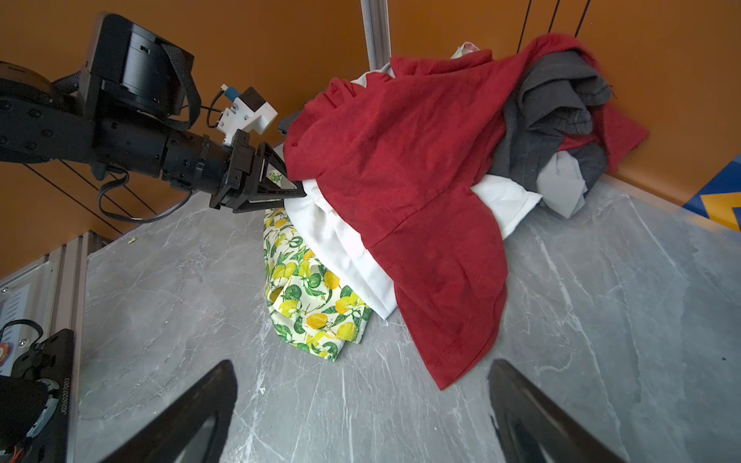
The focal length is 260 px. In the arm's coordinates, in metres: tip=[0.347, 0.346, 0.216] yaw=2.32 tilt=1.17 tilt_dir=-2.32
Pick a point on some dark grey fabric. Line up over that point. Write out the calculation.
Dark grey fabric: pixel (562, 85)
Where the gripper would land: (396, 424)
Gap right in the image ≈ 0.219 m
Gap up in the image ≈ 0.274 m
Image right, in the arm's axes = (cos(yaw), sin(yaw)) = (cos(2.32), sin(2.32)) = (-0.681, 0.732)
Image up, in the arm's axes = (-sin(yaw), cos(yaw)) = (-0.732, -0.681)
Move = gap right * image right + gap up * image up = 0.219 * (-0.681, 0.732) + 0.274 * (-0.732, -0.681) = (-0.350, -0.026) m
New position = tip + move = (0.347, 0.346) + (-0.350, -0.026) = (-0.003, 0.320) m
Distance to move = sqrt((-0.350)^2 + (-0.026)^2) = 0.351 m
Lined up already (within 0.02 m)? 0.351 >= 0.02, so no
